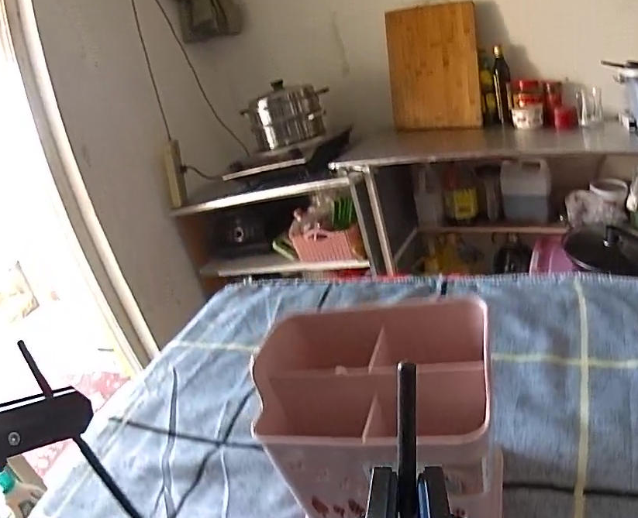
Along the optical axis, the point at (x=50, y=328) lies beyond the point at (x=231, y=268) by 1.47 m.
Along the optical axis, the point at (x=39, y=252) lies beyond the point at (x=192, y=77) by 1.61 m.
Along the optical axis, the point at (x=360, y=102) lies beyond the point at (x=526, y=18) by 0.39 m.
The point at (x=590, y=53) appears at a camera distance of 1.25 m.
